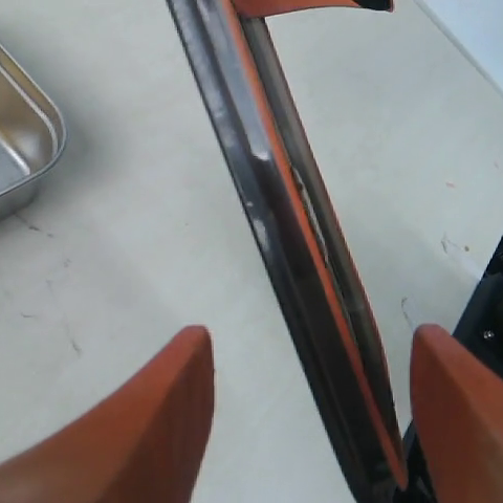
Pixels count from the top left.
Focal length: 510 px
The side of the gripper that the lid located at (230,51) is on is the left.
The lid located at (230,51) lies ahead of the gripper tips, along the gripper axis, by 16 mm.
